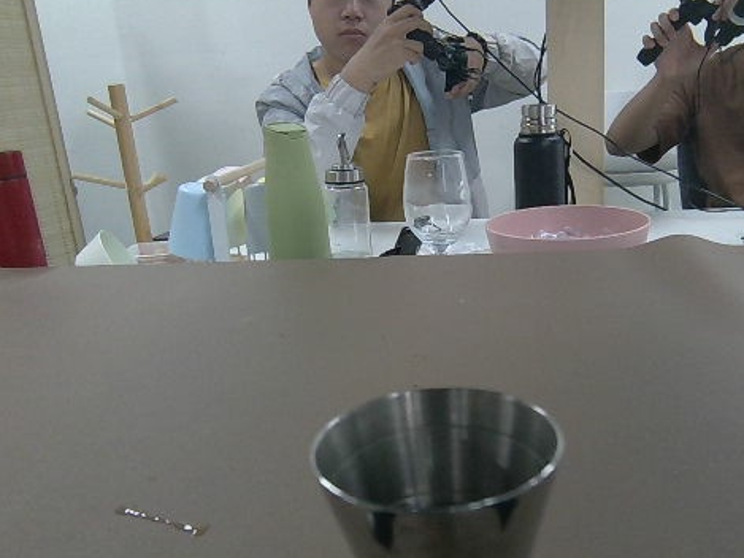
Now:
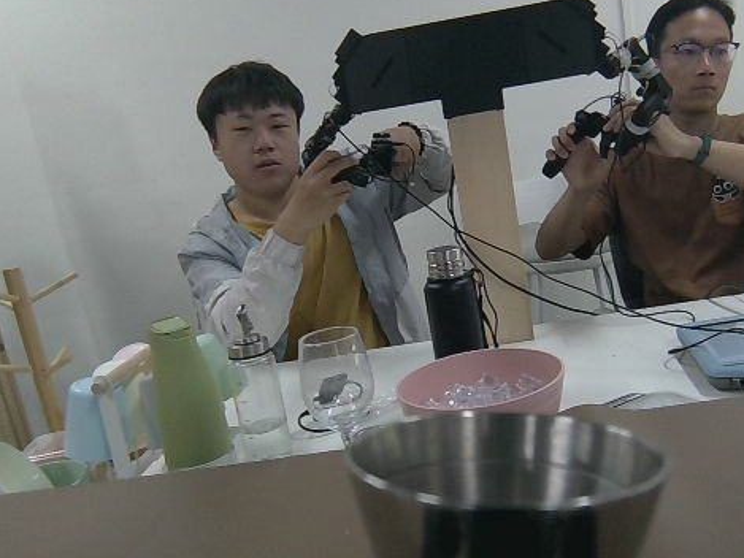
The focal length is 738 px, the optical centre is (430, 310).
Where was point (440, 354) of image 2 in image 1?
[524, 206]
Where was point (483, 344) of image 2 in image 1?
[565, 204]
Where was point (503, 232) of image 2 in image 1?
[588, 108]
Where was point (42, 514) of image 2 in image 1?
[164, 279]
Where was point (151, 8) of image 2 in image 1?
out of view
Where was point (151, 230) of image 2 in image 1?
[217, 103]
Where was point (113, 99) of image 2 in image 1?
out of view
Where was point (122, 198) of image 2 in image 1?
[192, 68]
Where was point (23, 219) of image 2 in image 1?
[93, 78]
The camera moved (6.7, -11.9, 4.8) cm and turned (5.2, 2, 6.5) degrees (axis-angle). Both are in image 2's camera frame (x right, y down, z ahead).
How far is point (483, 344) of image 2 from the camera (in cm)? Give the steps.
Match in image 1: (565, 204)
Lens distortion: small
Corrected for the turn = (565, 204) rotated by (-5.2, -2, -6.5) degrees = (529, 259)
Disparity in y = 259 - 344 = -85 px
Pixels from centre = 259 - 310 = -51 px
Depth = (focal length * move down - pixels from centre * move ahead) / disparity = (738 * (-11.9) - (-51) * 4.8) / (-85) = (-8782.2 - (-244.8)) / (-85) = -8537.4 / (-85) = 100.4 cm
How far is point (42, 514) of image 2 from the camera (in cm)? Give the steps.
Match in image 1: (164, 279)
Lens distortion: small
Corrected for the turn = (164, 279) rotated by (-5.2, -2, -6.5) degrees = (136, 378)
Disparity in y = 378 - 514 = -136 px
Pixels from centre = 378 - 310 = 68 px
Depth = (focal length * move down - pixels from centre * move ahead) / disparity = (738 * (-11.9) - 68 * 4.8) / (-136) = (-8782.2 - 326.4) / (-136) = -9108.6 / (-136) = 67.0 cm
